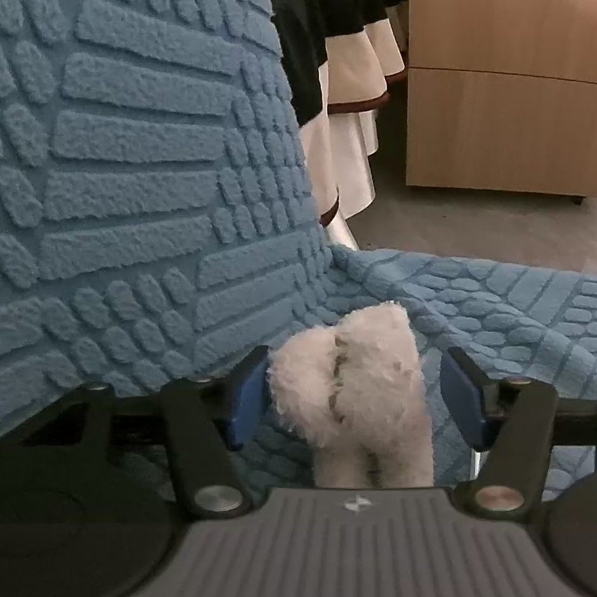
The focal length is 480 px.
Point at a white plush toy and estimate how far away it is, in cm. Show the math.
Position in the image: (348, 385)
Endpoints: (285, 419), (423, 391)
Span in pixels = √((423 - 285)² + (419 - 391)²) = 141 px
True span ≈ 3.9 cm
Depth = focal length × true span / span in pixels = 480 × 3.9 / 141 = 13.3 cm
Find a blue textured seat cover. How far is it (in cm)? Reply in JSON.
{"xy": [80, 178], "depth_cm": 8.5}
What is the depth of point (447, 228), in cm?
83.2
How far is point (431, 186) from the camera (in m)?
0.87
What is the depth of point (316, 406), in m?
0.12
